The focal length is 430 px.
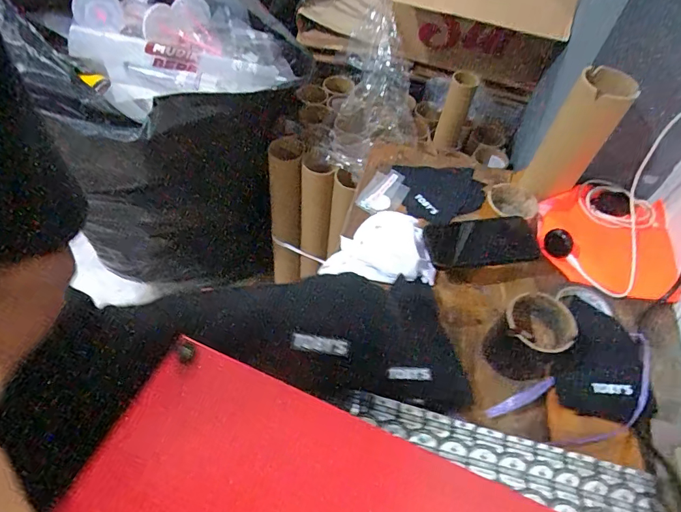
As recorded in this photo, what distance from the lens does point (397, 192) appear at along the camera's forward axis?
787 millimetres

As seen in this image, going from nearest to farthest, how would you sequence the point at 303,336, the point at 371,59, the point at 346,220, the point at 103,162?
the point at 303,336, the point at 103,162, the point at 346,220, the point at 371,59

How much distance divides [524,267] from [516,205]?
13.3 centimetres

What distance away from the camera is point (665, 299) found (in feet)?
2.23

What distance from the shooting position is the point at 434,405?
0.53 meters

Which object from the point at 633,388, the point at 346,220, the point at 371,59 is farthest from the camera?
the point at 371,59

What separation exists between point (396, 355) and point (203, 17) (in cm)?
107.1

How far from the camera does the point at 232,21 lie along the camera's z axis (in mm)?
1249

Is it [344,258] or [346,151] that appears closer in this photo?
[344,258]

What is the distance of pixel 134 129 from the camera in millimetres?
831

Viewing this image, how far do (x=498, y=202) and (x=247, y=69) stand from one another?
0.66m

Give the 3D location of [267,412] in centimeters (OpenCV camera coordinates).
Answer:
(-5.6, 12.0, 32.7)

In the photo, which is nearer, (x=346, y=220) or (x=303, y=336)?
(x=303, y=336)

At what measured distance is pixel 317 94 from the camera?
47.48 inches

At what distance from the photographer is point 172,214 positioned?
92.8 centimetres

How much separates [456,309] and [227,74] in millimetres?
796

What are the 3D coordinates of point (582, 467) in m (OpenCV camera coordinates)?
(0.266, 0.232, 0.469)

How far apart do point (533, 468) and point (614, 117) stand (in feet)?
1.85

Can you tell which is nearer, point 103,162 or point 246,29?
point 103,162

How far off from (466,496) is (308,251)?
94.0 cm

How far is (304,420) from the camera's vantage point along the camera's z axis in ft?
1.06

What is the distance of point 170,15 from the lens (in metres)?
1.15

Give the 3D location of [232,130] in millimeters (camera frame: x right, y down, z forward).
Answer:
(-211, -244, 834)
